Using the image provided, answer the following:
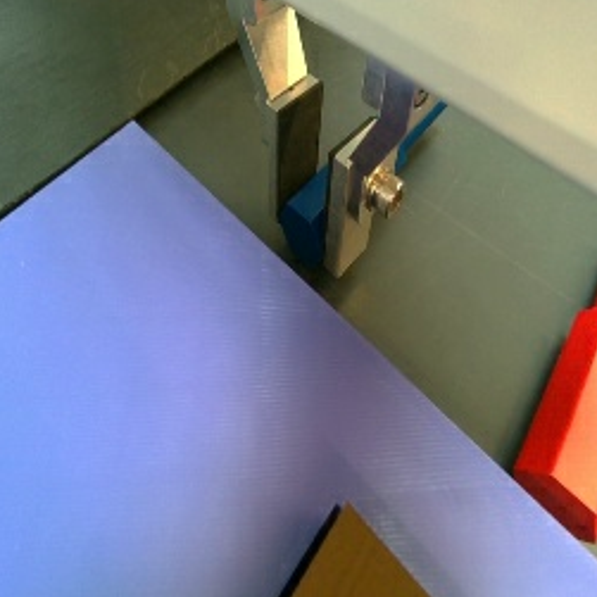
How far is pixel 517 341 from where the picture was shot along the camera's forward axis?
0.456ft

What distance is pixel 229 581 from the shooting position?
5.9cm

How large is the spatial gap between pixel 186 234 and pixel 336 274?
63 millimetres

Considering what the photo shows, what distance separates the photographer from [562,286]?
14.9cm

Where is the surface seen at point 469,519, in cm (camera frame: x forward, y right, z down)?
(6.3, 2.9, 2.8)

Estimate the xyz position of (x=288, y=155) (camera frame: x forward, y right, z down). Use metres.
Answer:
(0.139, -0.004, -0.040)

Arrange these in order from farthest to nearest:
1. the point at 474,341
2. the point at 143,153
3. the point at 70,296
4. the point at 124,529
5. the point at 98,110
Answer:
the point at 98,110
the point at 474,341
the point at 143,153
the point at 70,296
the point at 124,529

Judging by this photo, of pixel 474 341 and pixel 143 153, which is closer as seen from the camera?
pixel 143 153

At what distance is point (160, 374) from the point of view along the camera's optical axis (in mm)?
76

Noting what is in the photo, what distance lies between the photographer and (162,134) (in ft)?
0.65

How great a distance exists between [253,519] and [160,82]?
0.626ft

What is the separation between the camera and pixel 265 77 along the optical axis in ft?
0.40

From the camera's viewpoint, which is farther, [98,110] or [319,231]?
[98,110]

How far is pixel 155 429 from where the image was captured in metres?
0.07

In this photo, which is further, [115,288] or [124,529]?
[115,288]

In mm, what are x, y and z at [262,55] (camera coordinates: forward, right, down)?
(120, -12, -59)

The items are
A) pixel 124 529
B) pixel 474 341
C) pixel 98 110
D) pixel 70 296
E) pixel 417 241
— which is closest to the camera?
pixel 124 529

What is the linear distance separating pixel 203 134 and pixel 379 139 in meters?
0.12

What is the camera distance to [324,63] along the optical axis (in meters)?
0.22

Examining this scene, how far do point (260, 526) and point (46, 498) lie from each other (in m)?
0.04

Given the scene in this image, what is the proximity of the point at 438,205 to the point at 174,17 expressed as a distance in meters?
0.16

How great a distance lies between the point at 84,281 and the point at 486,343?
0.13 metres

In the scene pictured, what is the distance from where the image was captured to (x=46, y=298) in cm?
8.4
